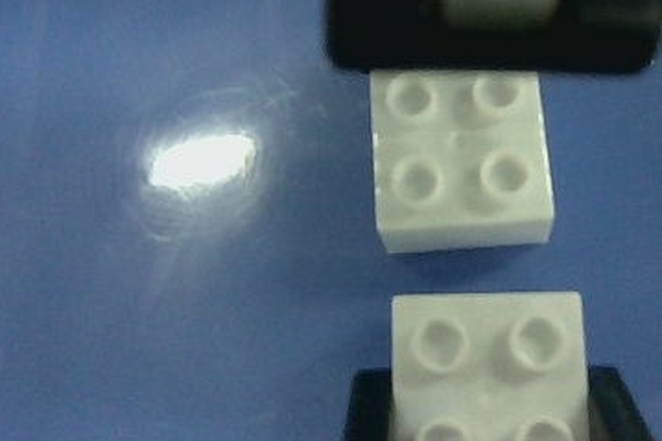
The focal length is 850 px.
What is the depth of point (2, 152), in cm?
18.3
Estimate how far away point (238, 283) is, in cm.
16.8
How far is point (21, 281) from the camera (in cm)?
17.2
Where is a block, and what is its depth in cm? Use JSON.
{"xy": [489, 364], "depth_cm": 13.7}
